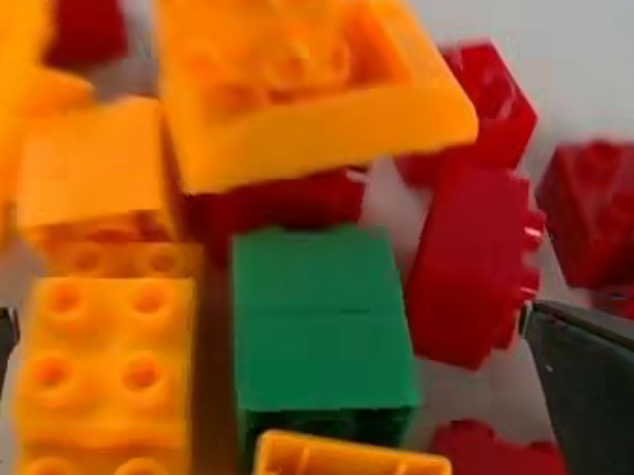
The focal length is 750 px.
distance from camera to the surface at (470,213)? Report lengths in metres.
around 0.147 m
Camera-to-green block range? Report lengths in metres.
around 0.128 m
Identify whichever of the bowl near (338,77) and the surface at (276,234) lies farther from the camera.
not in view
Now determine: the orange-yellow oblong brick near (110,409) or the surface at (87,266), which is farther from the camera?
the surface at (87,266)
